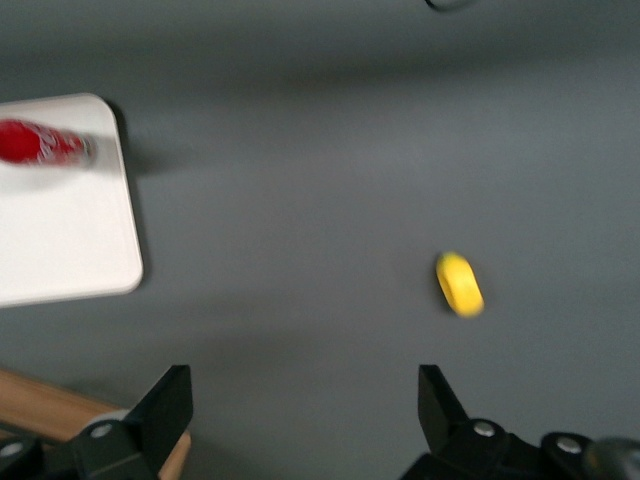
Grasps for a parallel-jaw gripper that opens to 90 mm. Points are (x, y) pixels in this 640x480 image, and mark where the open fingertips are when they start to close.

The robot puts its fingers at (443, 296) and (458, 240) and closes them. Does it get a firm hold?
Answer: No

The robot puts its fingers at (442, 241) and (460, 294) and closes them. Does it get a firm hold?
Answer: No

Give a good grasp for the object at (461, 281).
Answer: [[435, 291], [476, 275]]

